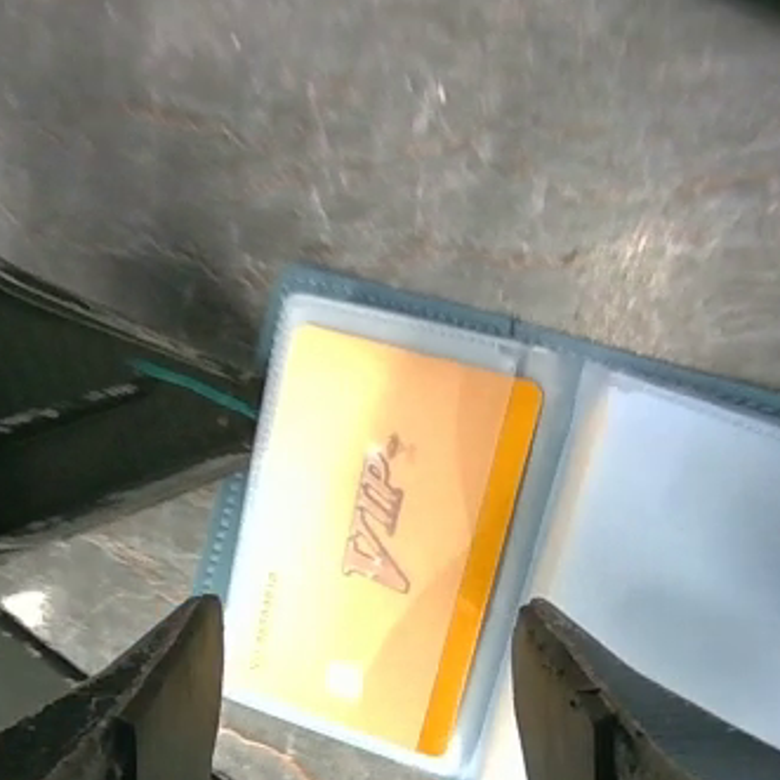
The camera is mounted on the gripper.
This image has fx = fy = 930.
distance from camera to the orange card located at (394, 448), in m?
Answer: Approximately 0.19 m
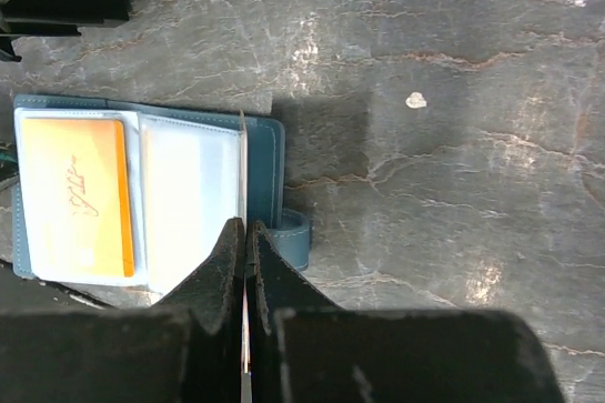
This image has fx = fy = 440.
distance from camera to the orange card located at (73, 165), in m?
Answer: Approximately 0.22 m
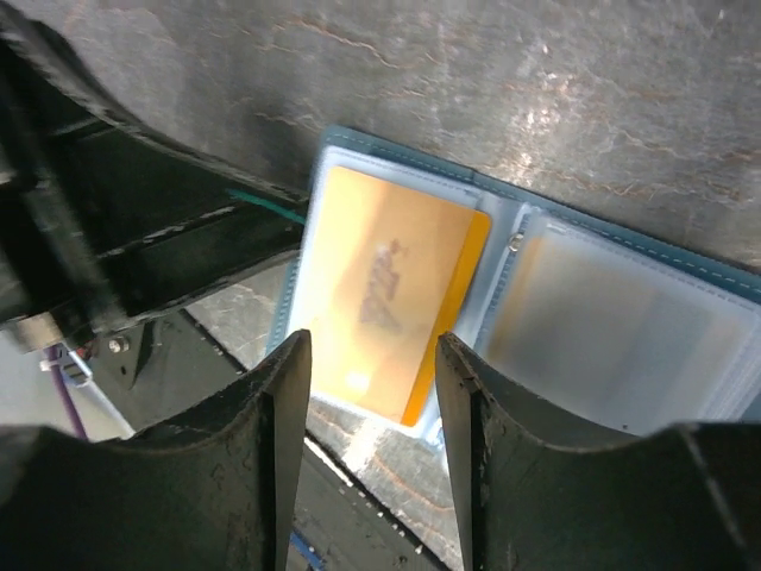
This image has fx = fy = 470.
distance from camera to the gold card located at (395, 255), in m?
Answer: Approximately 0.15 m
